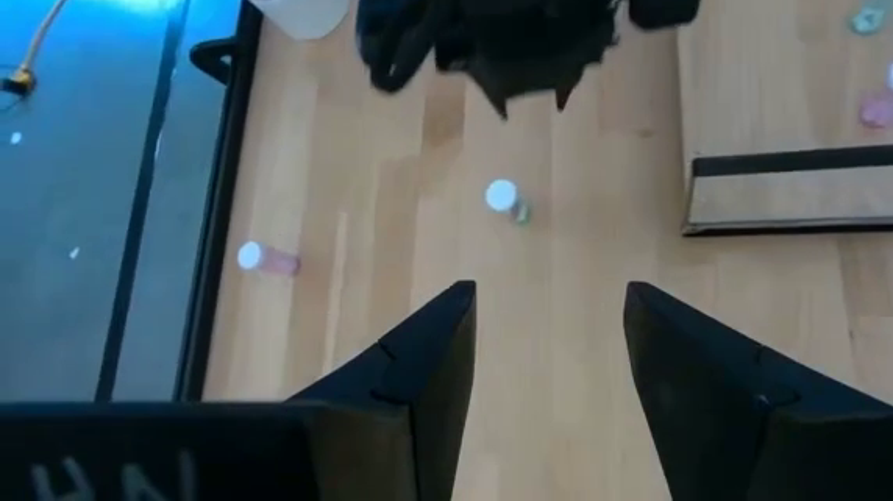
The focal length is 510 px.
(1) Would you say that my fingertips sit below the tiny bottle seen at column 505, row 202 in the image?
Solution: yes
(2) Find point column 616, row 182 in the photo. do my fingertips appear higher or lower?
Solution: lower
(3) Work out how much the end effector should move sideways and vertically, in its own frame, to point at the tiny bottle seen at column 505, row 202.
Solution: 1.0 centimetres left, 7.3 centimetres down
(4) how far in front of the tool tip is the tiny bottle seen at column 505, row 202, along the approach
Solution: 31.5 centimetres
